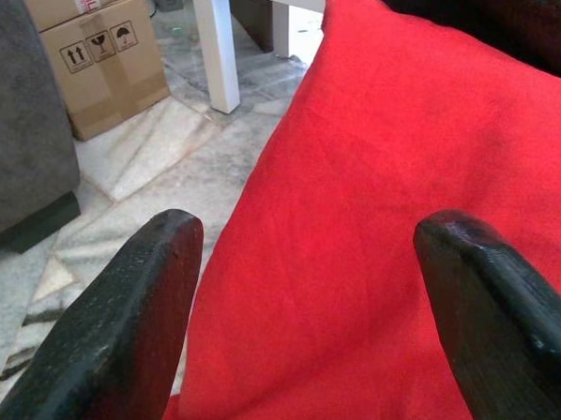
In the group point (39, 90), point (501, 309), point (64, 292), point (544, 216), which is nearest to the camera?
point (501, 309)

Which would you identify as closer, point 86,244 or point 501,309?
point 501,309

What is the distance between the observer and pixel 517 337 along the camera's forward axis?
60 millimetres

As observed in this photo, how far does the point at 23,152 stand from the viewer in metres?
0.55

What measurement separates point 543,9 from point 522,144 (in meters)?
0.09

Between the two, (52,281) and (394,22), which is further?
(52,281)

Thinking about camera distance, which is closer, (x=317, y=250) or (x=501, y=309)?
(x=501, y=309)

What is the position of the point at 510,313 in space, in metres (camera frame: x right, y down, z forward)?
(0.038, 0.017, 0.062)

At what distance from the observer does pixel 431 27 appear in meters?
0.23

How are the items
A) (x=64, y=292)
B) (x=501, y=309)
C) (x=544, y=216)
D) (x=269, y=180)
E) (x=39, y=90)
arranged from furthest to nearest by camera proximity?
(x=64, y=292) → (x=39, y=90) → (x=269, y=180) → (x=544, y=216) → (x=501, y=309)

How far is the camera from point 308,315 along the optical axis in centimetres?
25.9

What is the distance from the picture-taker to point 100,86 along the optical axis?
801mm

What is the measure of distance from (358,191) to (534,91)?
4.04 inches

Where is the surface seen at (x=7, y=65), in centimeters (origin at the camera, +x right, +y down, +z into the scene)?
(-34.6, -18.4, 47.8)

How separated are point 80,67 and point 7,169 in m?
0.30

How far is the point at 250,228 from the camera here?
0.973 feet

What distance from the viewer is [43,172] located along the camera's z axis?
0.60 meters

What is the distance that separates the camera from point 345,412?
24.3 cm

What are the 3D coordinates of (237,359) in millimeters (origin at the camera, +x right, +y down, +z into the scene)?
(-35, 123, 313)

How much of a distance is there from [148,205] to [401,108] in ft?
2.07

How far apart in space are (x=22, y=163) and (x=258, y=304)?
0.48 meters

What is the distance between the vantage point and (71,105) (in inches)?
30.68

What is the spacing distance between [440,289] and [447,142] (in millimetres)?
137
